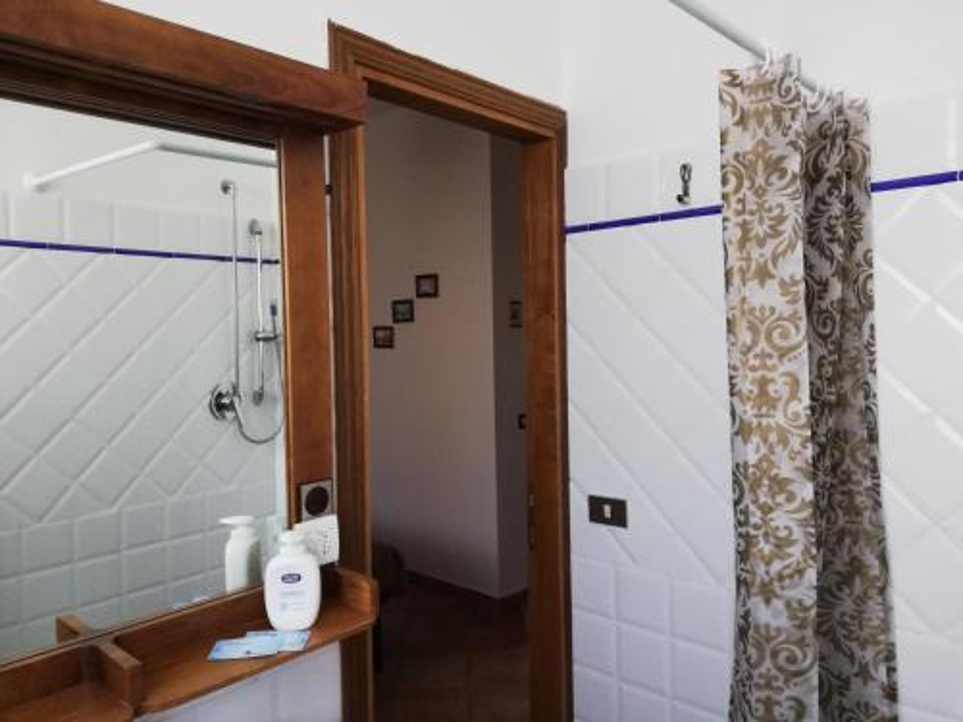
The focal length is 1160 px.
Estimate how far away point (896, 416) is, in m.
2.309
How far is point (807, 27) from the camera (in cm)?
240.9
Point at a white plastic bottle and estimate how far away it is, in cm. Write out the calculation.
Position in the image: (293, 586)
Edges: (291, 630), (293, 532)
Span in the image = √((293 - 291)² + (630 - 532)²) = 98 px
Actual span ≈ 17.5 cm
Depth = focal length × actual span / span in the image = 1160 × 17.5 / 98 = 207.1 cm
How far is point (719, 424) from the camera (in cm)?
255.6
